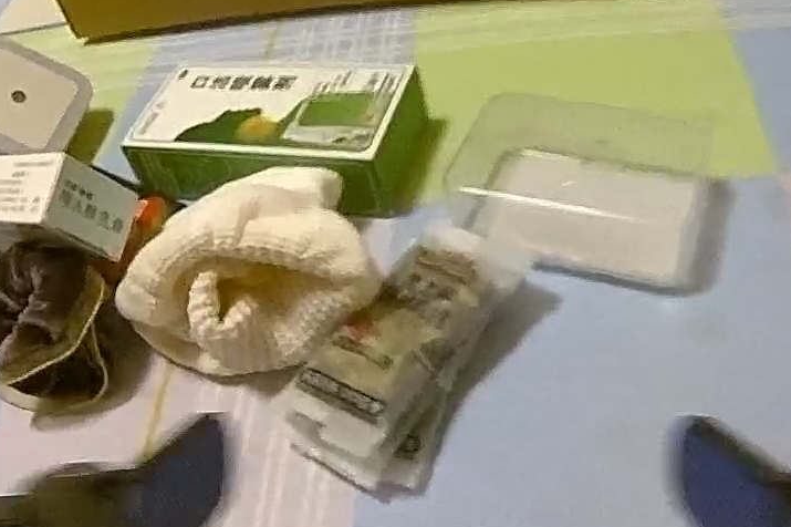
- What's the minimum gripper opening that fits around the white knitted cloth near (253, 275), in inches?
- The white knitted cloth near (253, 275) measures 2.3 in across.
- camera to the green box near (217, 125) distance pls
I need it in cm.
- The z-distance from the camera to the green box near (217, 125) is 31.9 cm.
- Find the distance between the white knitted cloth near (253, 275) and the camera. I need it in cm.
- The z-distance from the camera to the white knitted cloth near (253, 275) is 25.2 cm.
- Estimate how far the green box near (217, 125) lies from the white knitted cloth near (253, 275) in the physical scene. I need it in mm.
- A string stretched from the white knitted cloth near (253, 275) to the green box near (217, 125) would measure 92 mm.
